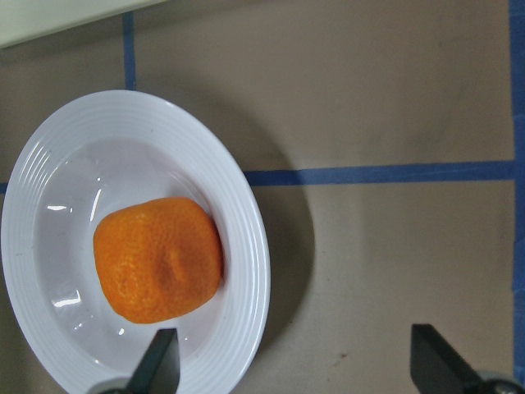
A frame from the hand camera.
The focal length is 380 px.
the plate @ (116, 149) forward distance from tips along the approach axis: 0.107 m
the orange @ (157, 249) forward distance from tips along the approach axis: 0.041 m
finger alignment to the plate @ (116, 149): Left 0.112 m; up 0.078 m
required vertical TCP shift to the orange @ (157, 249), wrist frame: Up 0.026 m
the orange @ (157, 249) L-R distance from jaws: Left 0.067 m
